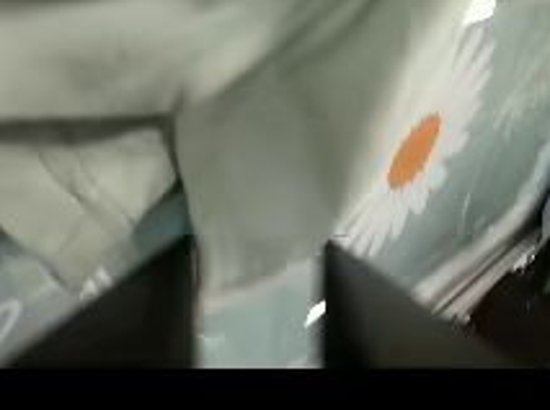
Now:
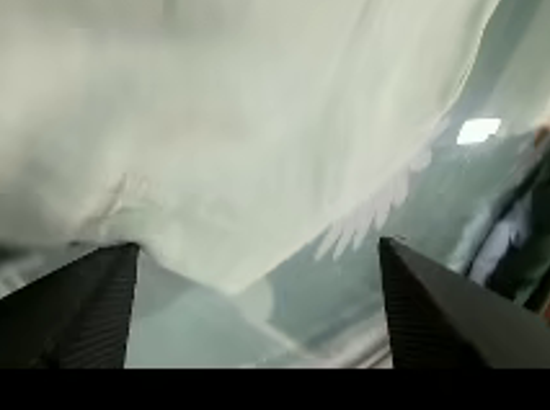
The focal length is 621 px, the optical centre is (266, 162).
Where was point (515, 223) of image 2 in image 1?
out of view
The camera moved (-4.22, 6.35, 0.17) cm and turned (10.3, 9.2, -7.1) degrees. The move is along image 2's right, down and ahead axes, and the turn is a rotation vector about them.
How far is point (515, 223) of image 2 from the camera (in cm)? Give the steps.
Same point in image 1: out of view, so can't triangulate
Estimated depth ≈ 55.3 cm
